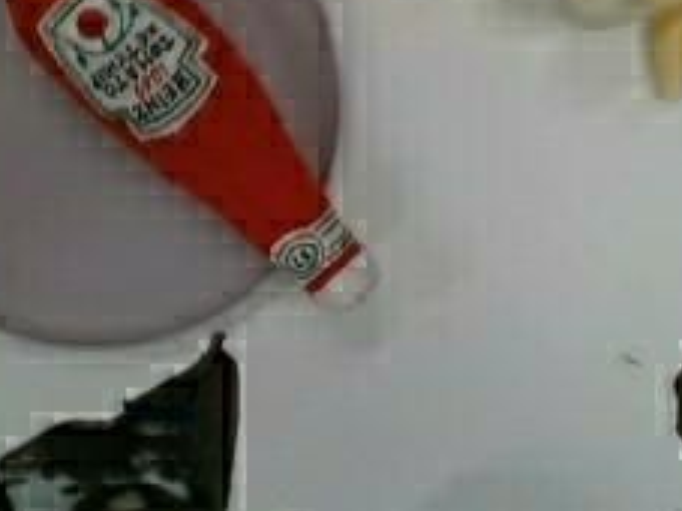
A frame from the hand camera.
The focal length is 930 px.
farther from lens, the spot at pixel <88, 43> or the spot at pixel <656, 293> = spot at pixel <656, 293>
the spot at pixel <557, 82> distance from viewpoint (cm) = 46.2
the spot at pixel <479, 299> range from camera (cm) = 45.2
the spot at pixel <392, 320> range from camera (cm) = 44.6
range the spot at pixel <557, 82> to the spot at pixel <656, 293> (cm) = 11.3
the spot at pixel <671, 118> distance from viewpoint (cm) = 47.0
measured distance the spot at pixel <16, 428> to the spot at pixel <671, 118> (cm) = 34.8
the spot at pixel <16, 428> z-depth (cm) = 42.1
